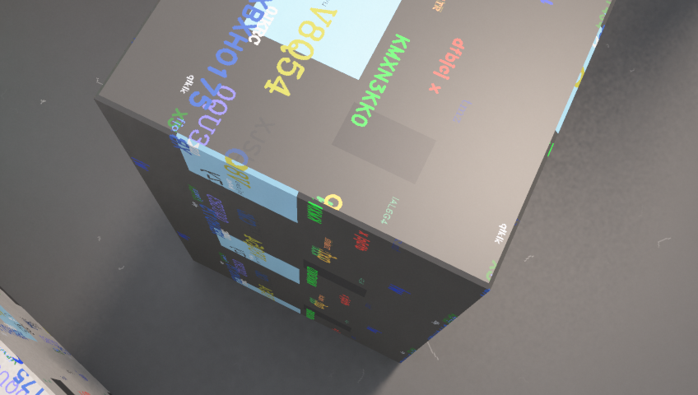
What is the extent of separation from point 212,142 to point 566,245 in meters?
0.168

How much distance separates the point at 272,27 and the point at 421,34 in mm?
27

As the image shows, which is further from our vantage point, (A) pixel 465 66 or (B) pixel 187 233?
(B) pixel 187 233

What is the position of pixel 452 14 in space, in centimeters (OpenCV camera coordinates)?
(1.9, -3.4, 14.4)

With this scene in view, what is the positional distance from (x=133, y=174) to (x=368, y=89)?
0.150 m

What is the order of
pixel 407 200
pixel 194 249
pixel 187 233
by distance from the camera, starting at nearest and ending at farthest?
1. pixel 407 200
2. pixel 187 233
3. pixel 194 249

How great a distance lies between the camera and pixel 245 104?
13.6 centimetres

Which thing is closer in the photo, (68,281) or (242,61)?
(242,61)

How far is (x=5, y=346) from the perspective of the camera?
17.7cm

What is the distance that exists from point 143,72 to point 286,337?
0.135m

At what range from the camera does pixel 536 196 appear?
272 mm

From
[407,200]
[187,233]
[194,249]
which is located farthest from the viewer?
[194,249]

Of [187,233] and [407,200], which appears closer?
[407,200]

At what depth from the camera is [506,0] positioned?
5.74 inches

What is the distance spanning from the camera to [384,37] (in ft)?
0.466

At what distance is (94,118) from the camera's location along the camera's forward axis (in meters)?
0.272

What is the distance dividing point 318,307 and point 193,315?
0.050 meters

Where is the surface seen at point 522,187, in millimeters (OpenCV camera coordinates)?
(30, -2, 135)

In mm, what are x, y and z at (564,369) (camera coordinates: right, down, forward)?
(71, 56, 254)

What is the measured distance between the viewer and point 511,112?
0.456 ft

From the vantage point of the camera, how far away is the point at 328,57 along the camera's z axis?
0.460 ft

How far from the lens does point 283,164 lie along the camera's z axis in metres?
0.134

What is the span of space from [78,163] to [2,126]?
0.030 meters
